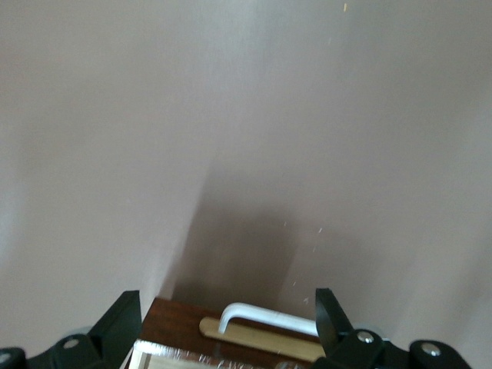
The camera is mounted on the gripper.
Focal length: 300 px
Right or left: which way to slide the gripper toward the handle seen at column 268, row 317? Answer in a sentence.
Answer:
For the handle seen at column 268, row 317, it's right.
What's the camera depth reading for the handle seen at column 268, row 317? No need to be exact. Answer in a sentence.
Answer:
It's roughly 31 cm from the lens.
How far vertically does the handle seen at column 268, row 317 sit from the gripper's forward line, in the gripper's own frame? No need to be exact. Tell me briefly.
Answer:
About 10 cm down.
